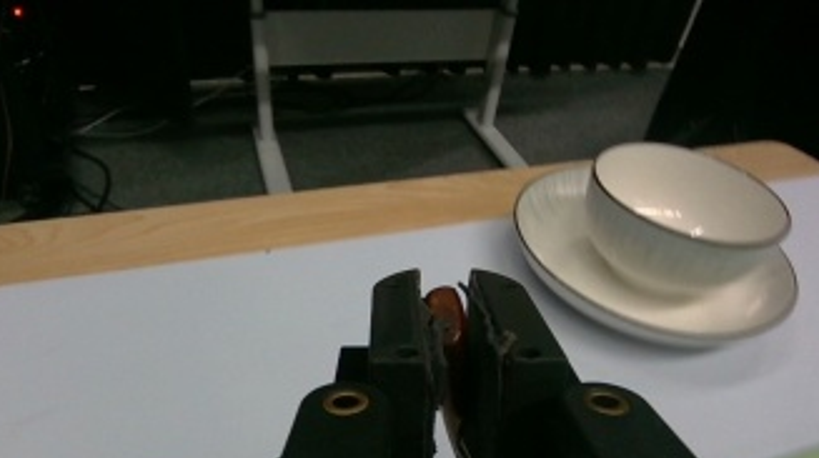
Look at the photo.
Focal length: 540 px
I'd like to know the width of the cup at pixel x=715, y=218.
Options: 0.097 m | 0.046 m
0.097 m
